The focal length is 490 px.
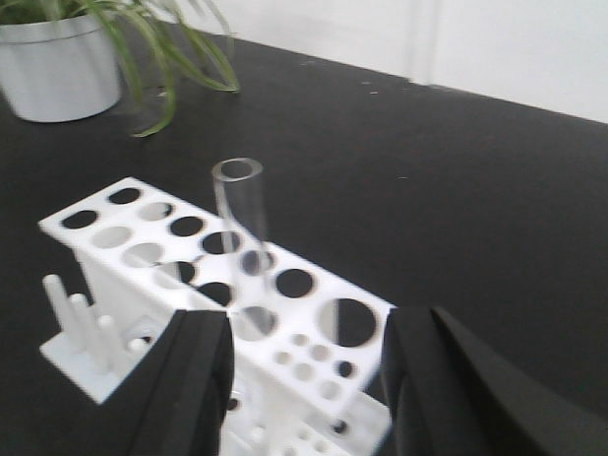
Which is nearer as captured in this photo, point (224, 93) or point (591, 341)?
point (591, 341)

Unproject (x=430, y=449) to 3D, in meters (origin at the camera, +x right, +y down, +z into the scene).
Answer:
(0.019, 0.034, 0.076)

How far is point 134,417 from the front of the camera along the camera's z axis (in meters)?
0.079

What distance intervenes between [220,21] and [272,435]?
33.58 inches

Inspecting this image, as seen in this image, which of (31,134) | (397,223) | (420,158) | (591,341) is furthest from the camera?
(31,134)

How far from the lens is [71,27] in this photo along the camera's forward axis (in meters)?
0.572

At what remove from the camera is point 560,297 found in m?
0.389

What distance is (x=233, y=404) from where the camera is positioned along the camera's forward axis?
30.0cm

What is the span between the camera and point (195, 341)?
0.100 metres

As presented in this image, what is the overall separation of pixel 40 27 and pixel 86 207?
0.347 meters

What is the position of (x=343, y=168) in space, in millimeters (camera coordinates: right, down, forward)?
(45, -67, 548)

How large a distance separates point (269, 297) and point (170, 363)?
156mm

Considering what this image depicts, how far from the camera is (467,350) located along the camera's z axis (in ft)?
0.297

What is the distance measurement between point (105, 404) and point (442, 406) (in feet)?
0.183

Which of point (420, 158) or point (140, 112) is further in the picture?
point (140, 112)

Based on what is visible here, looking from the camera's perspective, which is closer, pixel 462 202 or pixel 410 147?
pixel 462 202

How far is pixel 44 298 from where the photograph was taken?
39.1cm

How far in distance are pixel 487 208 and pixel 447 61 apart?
33.2 cm

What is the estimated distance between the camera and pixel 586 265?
41.9 centimetres

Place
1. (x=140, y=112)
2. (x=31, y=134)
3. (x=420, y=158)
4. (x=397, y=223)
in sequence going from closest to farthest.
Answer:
(x=397, y=223)
(x=420, y=158)
(x=31, y=134)
(x=140, y=112)

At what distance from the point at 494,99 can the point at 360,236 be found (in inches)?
15.18

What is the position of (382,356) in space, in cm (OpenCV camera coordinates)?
(1.9, 3.1, 11.7)

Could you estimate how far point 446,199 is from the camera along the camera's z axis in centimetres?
49.9
